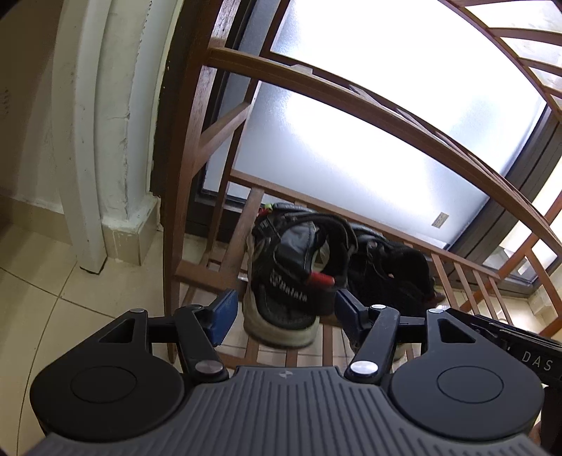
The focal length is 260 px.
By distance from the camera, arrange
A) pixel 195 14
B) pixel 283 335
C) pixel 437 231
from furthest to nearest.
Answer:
pixel 437 231, pixel 195 14, pixel 283 335

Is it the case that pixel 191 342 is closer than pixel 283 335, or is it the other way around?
pixel 191 342

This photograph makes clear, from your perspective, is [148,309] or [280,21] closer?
[280,21]

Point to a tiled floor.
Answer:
(41, 299)

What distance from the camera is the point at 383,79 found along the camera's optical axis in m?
0.418

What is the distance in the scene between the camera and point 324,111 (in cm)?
47.2

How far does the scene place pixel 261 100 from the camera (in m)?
0.454

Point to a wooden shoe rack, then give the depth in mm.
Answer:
(316, 88), 128 mm

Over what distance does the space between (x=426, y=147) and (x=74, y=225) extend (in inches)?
19.52

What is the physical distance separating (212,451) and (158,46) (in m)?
0.464

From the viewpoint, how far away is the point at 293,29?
357 millimetres

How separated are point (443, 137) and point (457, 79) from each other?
0.247 metres

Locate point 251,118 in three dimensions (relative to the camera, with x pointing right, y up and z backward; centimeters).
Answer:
(-7.1, 22.2, -47.9)

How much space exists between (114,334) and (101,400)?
3.5cm

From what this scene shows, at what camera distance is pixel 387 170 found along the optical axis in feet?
1.835

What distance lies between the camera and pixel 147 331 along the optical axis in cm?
7.3

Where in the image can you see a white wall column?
[90,141]

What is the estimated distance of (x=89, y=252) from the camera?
38.5 cm

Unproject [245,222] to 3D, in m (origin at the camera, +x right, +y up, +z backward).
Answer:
(-0.053, 0.011, -0.332)

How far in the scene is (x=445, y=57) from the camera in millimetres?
372
